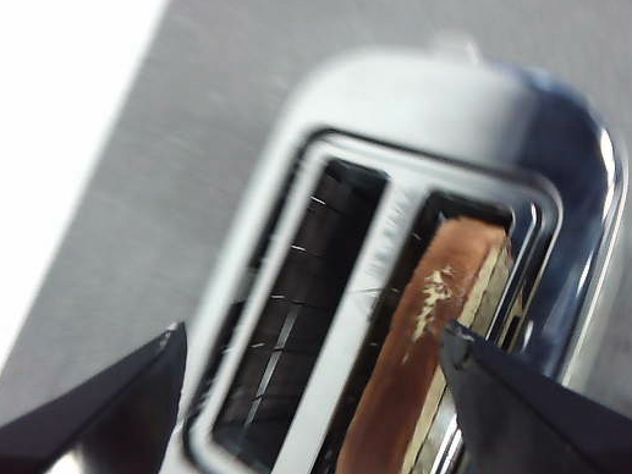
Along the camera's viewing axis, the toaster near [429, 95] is 241mm out.
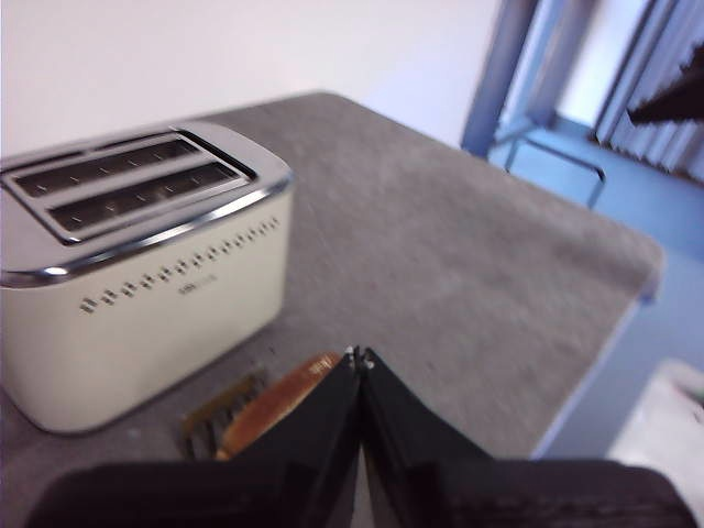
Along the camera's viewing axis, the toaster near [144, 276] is 343mm out.
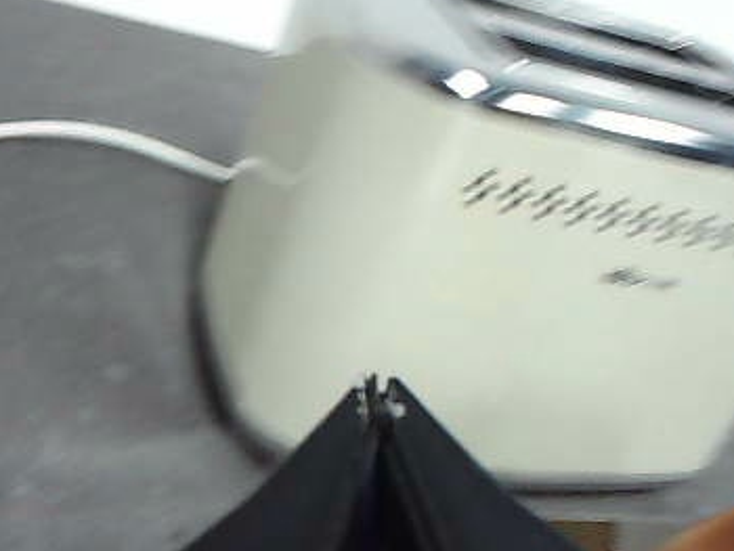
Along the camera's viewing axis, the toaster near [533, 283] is 332mm out.
